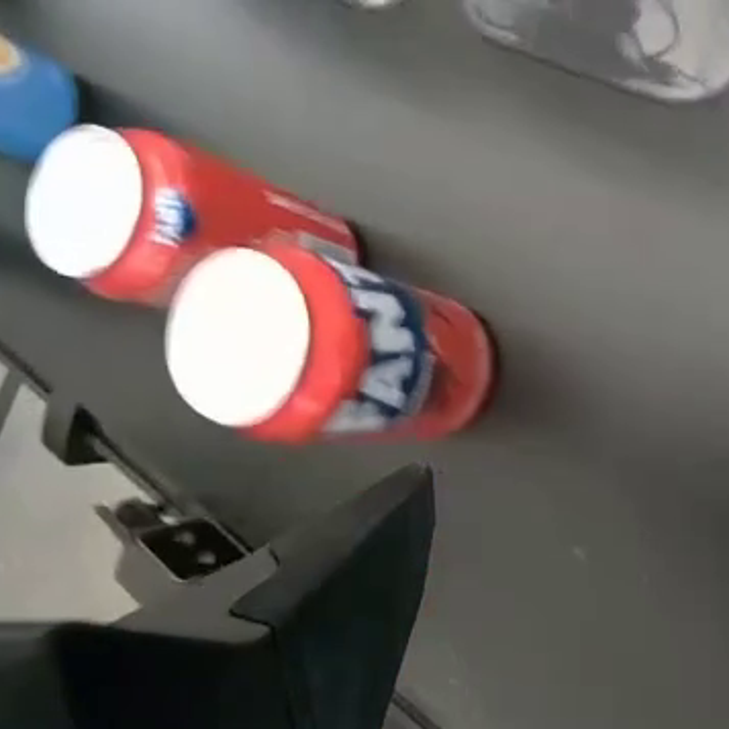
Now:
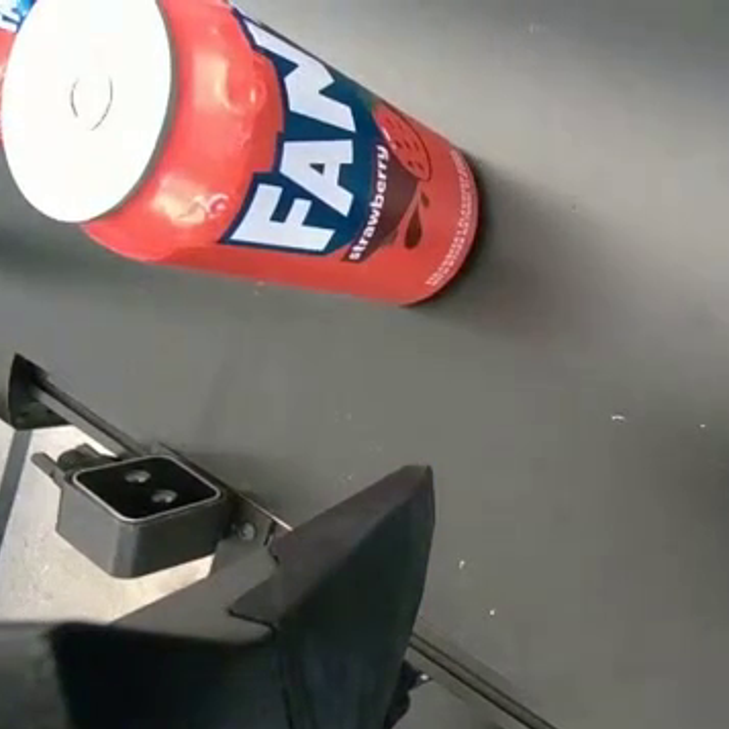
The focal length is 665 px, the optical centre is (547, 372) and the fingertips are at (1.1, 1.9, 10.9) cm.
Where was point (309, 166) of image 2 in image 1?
[383, 383]
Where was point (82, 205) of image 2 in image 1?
[233, 414]
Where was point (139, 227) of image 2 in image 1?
[270, 428]
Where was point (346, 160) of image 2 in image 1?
[406, 374]
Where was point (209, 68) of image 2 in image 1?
[331, 330]
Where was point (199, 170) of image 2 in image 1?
[316, 397]
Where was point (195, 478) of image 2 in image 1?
[229, 541]
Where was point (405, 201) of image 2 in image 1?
[442, 386]
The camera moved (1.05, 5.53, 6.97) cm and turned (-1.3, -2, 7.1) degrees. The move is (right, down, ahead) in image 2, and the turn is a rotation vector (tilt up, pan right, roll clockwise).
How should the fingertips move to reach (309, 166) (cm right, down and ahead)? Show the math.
In image 1: (383, 383)
Lens distortion: small
Corrected for the turn = (383, 383) rotated by (1.3, 2, -7.1) degrees = (409, 387)
Shift in y = 387 − 166 = 221 px
Pixels from centre = 387 − 372 = 15 px
Depth = (focal length × move down − pixels from centre × move ahead) / shift = (665 × 5.53 − 15 × 6.97) / 221 = (3677.45 − 104.55) / 221 = 3572.9 / 221 = 16.2 cm
Right of the camera = (x − centre x) × depth / focal length = (309 − 547) × 16.2 / 665 = -5.8 cm
Down from the camera = (y − centre y) × depth / focal length = (166 − 372) × 16.2 / 665 = -5.0 cm
Offset = (right, down, depth) − fingertips = (-5.8, -5.0, 16.2) − (1.1, 1.9, 10.9) = (-6.9, -6.9, 5.3) cm
If I closed now, would that point be between the fingertips? no
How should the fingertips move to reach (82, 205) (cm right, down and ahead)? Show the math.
In image 1: (233, 414)
Lens distortion: small
Corrected for the turn = (233, 414) rotated by (1.3, 2, -7.1) degrees = (268, 435)
Shift in y = 435 − 205 = 230 px
Pixels from centre = 435 − 372 = 63 px
Depth = (focal length × move down − pixels from centre × move ahead) / shift = (665 × 5.53 − 63 × 6.97) / 230 = (3677.45 − 439.11) / 230 = 3238.34 / 230 = 14.1 cm
Right of the camera ≈ -10.0 cm
Down from the camera ≈ -3.6 cm
Offset = (right, down, depth) − fingertips = (-10.0, -3.6, 14.1) − (1.1, 1.9, 10.9) = (-11.1, -5.5, 3.2) cm
If I closed now, would that point be between the fingertips? no
